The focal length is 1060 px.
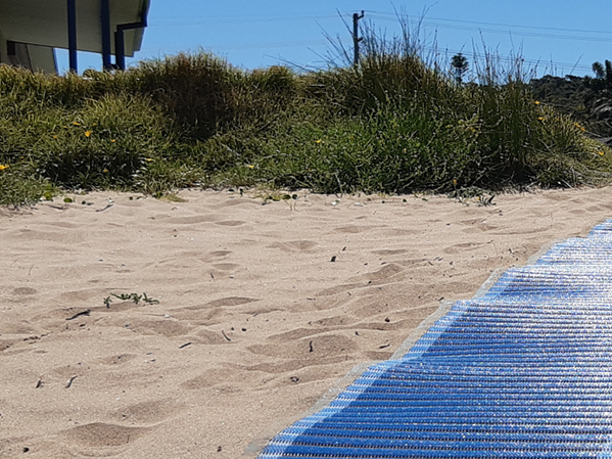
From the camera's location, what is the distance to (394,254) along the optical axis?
4.25 m

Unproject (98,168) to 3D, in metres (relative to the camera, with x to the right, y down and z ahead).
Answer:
(-1.26, -0.38, 6.80)

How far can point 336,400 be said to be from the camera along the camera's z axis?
248cm

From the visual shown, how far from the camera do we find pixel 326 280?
382 centimetres

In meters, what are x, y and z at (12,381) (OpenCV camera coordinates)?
(-0.72, 0.38, 2.80)

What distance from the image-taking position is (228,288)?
12.3ft

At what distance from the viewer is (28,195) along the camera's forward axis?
5.79 m

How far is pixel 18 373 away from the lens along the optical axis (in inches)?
113

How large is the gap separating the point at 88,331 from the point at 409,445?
1.33 m

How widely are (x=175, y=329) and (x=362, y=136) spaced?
158 inches

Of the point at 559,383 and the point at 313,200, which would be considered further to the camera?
the point at 313,200

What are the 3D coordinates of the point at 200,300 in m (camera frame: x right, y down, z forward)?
(-0.34, 0.23, 3.59)

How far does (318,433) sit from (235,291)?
1446 millimetres

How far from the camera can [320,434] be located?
228cm

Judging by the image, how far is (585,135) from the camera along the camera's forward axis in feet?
25.8

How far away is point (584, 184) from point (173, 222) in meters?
2.79

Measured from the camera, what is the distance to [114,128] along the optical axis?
24.2 feet

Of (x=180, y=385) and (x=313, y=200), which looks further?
(x=313, y=200)

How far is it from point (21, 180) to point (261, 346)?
351cm

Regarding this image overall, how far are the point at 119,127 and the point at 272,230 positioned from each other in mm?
2662

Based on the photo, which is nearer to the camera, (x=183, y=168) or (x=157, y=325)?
(x=157, y=325)

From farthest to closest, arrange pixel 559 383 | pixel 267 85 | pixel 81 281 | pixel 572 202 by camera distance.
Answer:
pixel 267 85 > pixel 572 202 > pixel 81 281 > pixel 559 383

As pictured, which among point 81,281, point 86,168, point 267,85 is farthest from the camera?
point 267,85
